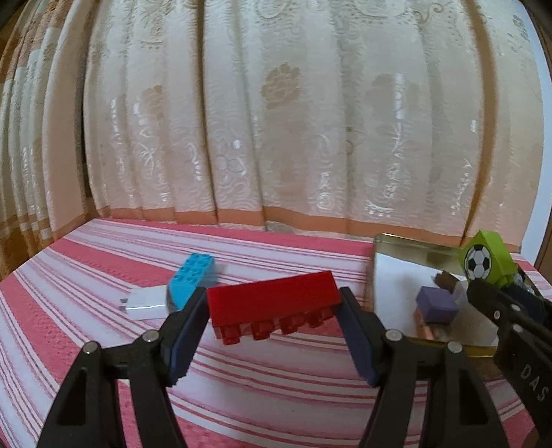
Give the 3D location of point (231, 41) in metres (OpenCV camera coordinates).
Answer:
(-0.070, -0.300, 0.275)

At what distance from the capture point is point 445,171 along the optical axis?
1.075 feet

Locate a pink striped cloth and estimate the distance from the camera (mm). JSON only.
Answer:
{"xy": [93, 276], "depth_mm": 258}

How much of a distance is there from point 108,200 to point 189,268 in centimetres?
41.3

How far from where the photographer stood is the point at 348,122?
1.126 feet

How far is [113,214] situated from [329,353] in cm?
57.4

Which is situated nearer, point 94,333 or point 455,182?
point 94,333

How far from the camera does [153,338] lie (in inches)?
2.67

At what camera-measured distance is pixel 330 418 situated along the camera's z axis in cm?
11.8

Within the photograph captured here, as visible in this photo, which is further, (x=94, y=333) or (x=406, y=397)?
(x=94, y=333)

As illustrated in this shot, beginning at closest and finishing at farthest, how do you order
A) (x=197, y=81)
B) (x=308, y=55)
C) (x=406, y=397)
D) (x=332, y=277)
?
(x=406, y=397) → (x=332, y=277) → (x=308, y=55) → (x=197, y=81)

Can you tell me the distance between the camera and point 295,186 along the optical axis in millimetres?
393

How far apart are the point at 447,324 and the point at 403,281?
0.338 feet

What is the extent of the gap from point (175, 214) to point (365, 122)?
15.93 inches

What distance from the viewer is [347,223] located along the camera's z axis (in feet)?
1.321

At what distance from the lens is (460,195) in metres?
0.329

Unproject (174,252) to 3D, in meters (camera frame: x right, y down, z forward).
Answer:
(-0.167, 0.045, 0.343)

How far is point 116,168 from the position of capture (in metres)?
0.412
